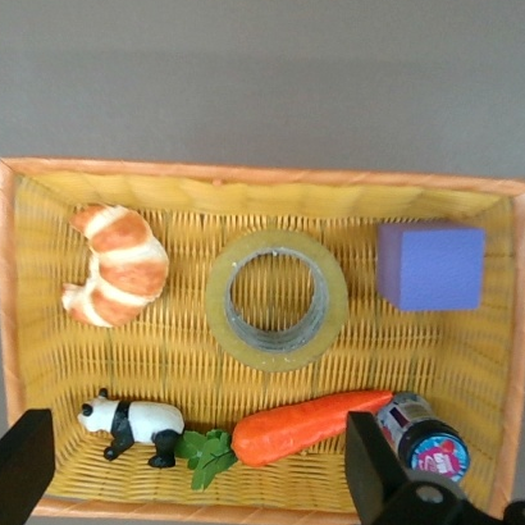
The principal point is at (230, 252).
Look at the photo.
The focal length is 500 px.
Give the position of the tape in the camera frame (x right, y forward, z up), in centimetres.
(2.9, 39.0, -7.7)
